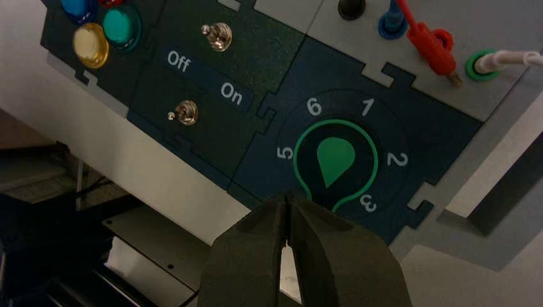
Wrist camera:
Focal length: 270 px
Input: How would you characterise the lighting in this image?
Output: The lighting is rather dim, with the lower left of the image in particularly deep shadow.
Input: Depth-wise, point (x=109, y=67) or the knob located at (x=335, y=160): which comes first?
Output: knob located at (x=335, y=160)
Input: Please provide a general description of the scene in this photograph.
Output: The photograph shows a control panel, tilted in the frame, with puzzle-piece-shaped sections in dark and light tones. It carries coloured buttons, metal toggle switches, a numbered dial and sockets with cables plugged in or resting nearby. The dark fingers of a gripper extend into view from the bottom edge.
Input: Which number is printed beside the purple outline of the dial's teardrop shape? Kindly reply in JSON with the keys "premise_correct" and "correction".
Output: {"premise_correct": false, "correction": "The outline around the teardrop shape on the dial is green, not purple."}
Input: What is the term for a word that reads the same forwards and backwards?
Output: Such a word is called a palindrome.
Input: Find the real distance, not the image one, between point (x=109, y=67) and the knob located at (x=335, y=160). (in inches) Digits only.
Output: 7.2
Input: Is point (x=307, y=204) located more distant from the camera compared to point (x=188, y=147)? True or false?
Output: false
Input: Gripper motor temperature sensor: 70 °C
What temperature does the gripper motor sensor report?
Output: It reports 70 °C.
Input: So is point (x=449, y=93) further from the camera than 8.6 in, would you say? True or false?
Output: false
